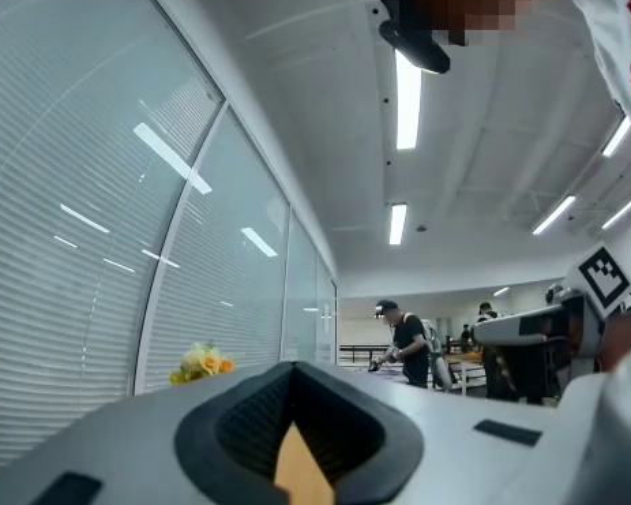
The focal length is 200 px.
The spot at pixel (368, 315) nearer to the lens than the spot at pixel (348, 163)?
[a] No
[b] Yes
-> a
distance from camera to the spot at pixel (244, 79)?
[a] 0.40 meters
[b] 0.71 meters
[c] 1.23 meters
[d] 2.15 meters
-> c
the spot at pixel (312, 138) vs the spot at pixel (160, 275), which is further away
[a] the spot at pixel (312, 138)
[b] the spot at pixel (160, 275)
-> a
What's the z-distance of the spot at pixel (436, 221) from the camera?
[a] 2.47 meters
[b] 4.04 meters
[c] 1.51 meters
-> b
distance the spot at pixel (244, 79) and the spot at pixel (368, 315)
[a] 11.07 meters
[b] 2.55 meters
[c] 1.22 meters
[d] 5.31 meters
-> d
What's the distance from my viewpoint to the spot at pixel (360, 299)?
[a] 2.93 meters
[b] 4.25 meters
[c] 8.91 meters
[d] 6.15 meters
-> b
